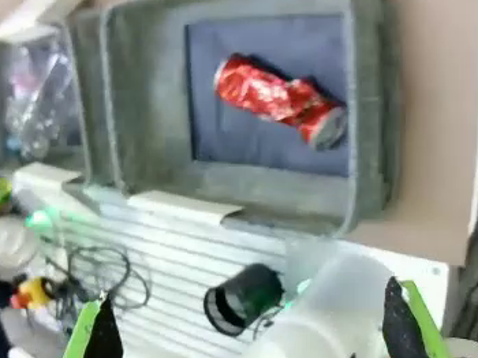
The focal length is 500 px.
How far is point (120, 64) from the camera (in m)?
0.529
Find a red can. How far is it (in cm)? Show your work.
Position in the image: (292, 103)
Edges: (271, 119), (292, 79)
Size in the image = sqrt((292 - 271)^2 + (119 - 79)^2) = 45 px
True size: about 4.3 cm
Depth = focal length * true size / size in the image = 500 * 4.3 / 45 = 47.8 cm
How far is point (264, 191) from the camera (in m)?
0.522
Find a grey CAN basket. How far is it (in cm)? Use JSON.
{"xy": [141, 28], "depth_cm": 54.0}
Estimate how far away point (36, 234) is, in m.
1.062
